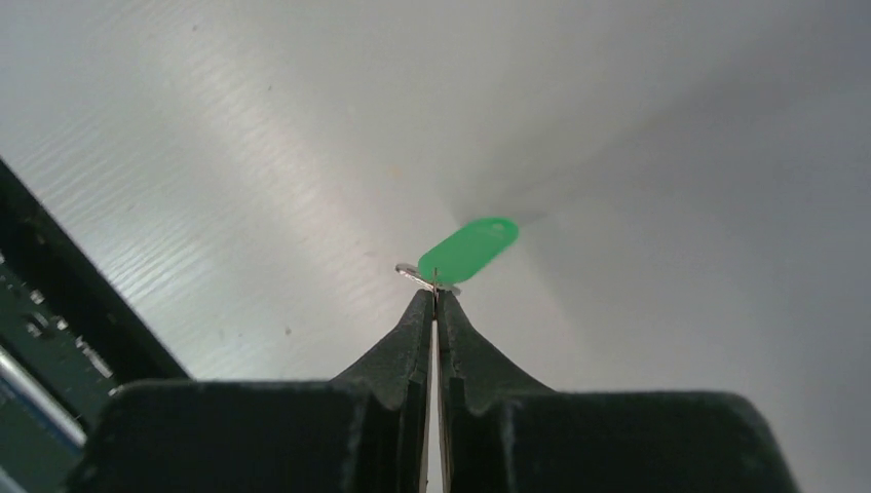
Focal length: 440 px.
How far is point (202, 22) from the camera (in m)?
0.179
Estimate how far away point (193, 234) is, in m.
0.214
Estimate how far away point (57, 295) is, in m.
0.239
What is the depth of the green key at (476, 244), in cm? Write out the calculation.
Actual size: about 4.7 cm
Edge pixels: (428, 280), (509, 221)
Size in the image = sqrt((509 - 428)^2 + (280 - 221)^2) = 100 px
Depth = focal length * actual size / size in the image = 440 * 4.7 / 100 = 20.7 cm
